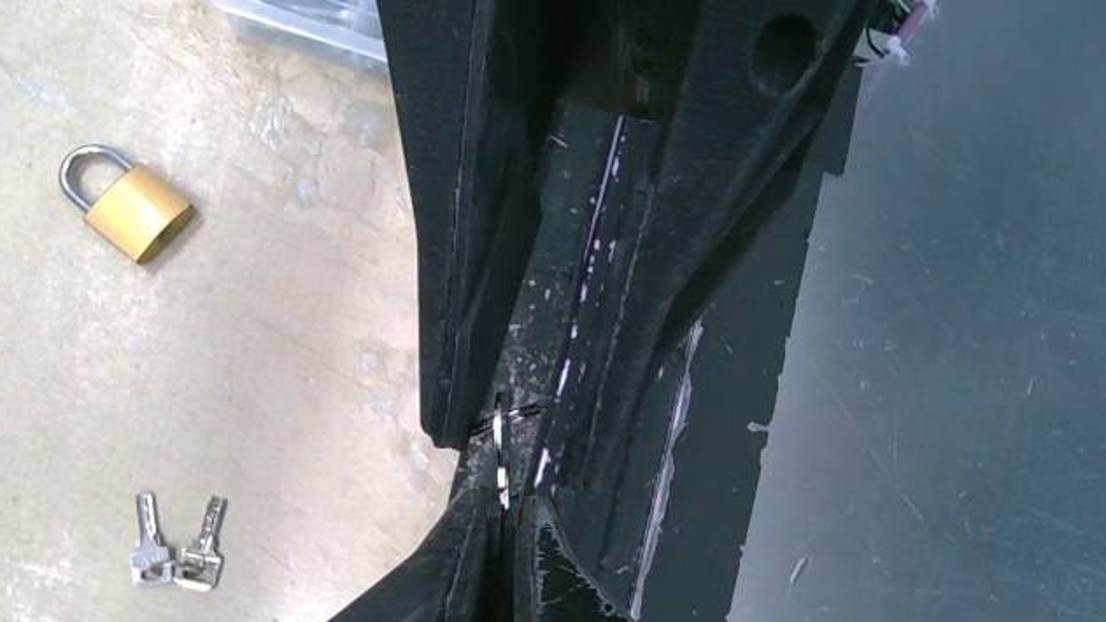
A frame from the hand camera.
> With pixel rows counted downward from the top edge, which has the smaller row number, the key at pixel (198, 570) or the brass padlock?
The brass padlock
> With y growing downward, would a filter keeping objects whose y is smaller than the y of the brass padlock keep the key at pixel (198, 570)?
No
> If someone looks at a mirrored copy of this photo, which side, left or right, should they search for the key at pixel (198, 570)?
Right
